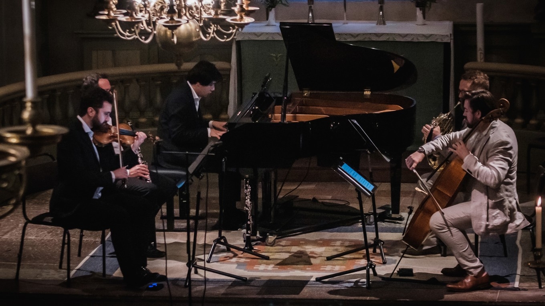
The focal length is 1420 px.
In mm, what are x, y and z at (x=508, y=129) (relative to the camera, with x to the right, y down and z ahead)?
(1355, -138, 8164)

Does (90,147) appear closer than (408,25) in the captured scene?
Yes

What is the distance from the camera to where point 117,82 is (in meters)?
14.9

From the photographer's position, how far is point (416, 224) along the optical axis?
8469 millimetres

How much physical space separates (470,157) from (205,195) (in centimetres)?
552

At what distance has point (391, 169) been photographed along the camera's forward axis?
1102 centimetres

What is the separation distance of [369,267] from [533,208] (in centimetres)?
289

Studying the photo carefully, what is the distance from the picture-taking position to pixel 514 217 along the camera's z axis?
8.13m

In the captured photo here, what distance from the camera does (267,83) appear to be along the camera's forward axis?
11258mm

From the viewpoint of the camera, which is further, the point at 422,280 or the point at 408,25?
the point at 408,25

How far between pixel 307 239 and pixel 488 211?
268 centimetres

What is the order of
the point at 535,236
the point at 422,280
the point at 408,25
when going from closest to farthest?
1. the point at 535,236
2. the point at 422,280
3. the point at 408,25

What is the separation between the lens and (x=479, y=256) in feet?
31.3

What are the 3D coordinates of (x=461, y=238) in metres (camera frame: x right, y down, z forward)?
(1.07, 0.48, 8.08)

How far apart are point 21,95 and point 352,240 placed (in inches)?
148

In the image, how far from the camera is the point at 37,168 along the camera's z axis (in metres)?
13.1

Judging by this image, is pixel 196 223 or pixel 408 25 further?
pixel 408 25

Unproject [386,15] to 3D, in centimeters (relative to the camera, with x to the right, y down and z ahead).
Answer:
(135, -163, 1686)

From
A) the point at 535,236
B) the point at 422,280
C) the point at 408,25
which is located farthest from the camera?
the point at 408,25

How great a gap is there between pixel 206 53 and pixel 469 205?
850 centimetres

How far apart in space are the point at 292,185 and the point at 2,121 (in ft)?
9.66

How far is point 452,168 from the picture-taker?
8148 mm

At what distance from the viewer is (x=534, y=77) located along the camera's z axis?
1376 cm
